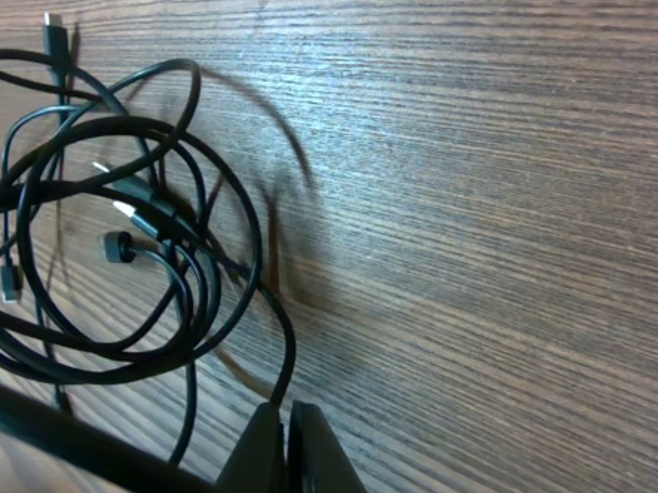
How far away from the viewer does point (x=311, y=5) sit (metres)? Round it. 0.18
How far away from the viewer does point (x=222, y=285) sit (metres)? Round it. 0.19
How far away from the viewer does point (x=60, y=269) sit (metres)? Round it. 0.26
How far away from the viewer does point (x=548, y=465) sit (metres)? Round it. 0.13
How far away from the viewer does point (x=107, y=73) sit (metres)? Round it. 0.24
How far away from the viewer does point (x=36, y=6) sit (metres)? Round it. 0.27
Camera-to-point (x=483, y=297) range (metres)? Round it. 0.14
